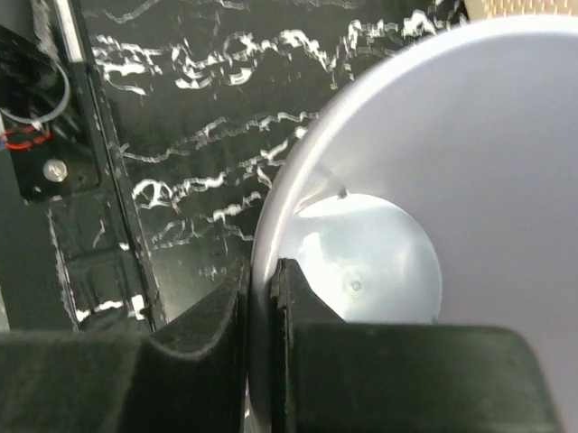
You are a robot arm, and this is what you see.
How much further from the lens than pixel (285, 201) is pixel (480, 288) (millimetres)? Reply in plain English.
Pixel (480, 288) is 87 millimeters farther back.
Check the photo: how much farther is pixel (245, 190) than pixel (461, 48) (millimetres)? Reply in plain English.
I'd say 262 millimeters.
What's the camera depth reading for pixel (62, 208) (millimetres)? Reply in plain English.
Its depth is about 362 millimeters.
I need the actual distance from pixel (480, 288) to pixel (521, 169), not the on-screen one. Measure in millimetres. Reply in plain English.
It's about 68 millimeters.
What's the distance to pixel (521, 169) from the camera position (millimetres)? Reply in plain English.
About 192 millimeters.
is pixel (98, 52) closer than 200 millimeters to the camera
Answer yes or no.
no
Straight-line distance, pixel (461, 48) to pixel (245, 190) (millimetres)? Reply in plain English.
About 283 millimeters, straight-line.
